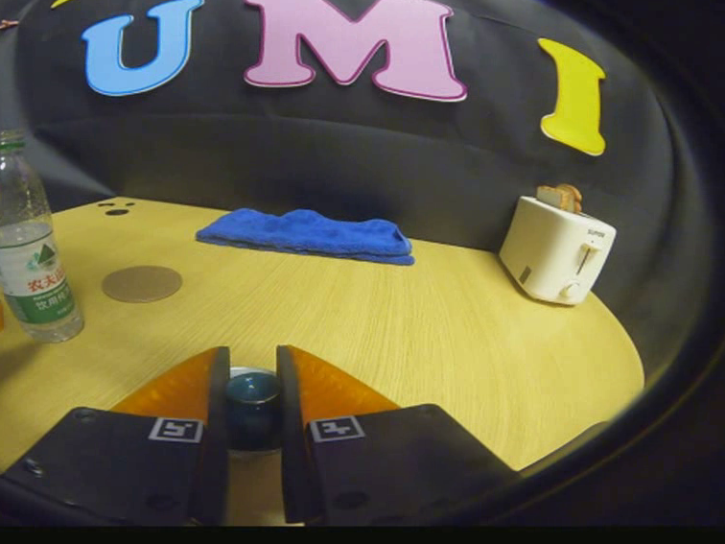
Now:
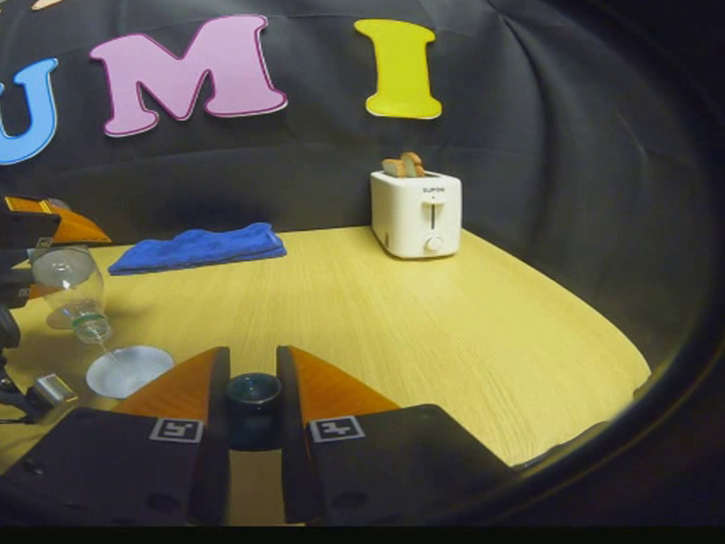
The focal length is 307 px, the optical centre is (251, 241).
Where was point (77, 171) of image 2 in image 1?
[195, 115]
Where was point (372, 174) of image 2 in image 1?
[523, 197]
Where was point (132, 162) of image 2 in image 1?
[266, 118]
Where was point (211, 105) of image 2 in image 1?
[381, 76]
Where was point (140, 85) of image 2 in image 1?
[301, 38]
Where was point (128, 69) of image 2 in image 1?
[289, 20]
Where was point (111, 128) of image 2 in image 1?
[254, 75]
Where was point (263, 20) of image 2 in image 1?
[447, 9]
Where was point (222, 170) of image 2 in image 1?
[370, 152]
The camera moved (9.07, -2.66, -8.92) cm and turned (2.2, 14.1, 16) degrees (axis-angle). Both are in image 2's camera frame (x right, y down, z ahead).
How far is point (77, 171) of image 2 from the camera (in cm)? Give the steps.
Same point in image 1: (195, 115)
Lens distortion: too large to triangulate
Depth ~ 62.6 cm
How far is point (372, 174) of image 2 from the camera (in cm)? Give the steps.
Same point in image 1: (523, 197)
Lens distortion: too large to triangulate
Depth ~ 59.8 cm
